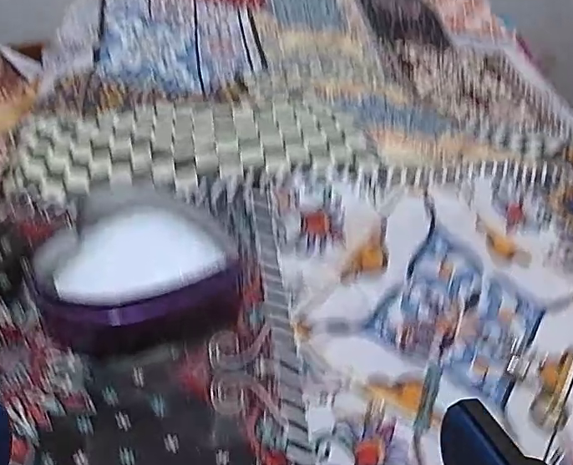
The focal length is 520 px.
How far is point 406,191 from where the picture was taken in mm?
314

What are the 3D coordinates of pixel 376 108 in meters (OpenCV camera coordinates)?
(0.081, -0.110, 0.445)

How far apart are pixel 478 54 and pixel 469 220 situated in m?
0.552

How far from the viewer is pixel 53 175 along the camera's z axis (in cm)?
31.1

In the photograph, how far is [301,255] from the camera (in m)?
0.290

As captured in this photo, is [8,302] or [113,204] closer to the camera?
[8,302]

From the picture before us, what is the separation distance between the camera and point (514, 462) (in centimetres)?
8.4

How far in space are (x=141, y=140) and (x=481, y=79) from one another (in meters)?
0.551

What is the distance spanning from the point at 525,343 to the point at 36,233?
0.283 metres

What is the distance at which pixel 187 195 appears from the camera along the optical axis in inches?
12.39

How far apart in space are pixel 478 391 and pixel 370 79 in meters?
0.424

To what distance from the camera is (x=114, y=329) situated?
0.216 meters

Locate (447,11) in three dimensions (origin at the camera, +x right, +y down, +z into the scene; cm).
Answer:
(28.4, -38.0, 79.8)

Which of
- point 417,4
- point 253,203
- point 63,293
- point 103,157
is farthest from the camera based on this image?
point 417,4

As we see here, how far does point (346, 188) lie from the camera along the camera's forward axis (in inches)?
12.09

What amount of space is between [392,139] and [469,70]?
43.5cm

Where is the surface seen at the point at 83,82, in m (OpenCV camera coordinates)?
(-0.222, -0.172, 0.526)

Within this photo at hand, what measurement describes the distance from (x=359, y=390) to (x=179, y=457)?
0.087 metres

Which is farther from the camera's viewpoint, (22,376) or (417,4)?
(417,4)

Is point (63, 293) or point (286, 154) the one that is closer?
point (63, 293)

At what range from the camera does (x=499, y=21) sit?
0.813 metres

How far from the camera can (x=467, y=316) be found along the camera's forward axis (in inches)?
10.66

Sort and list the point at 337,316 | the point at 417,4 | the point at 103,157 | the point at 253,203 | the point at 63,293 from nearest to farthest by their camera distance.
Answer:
the point at 63,293 → the point at 337,316 → the point at 253,203 → the point at 103,157 → the point at 417,4
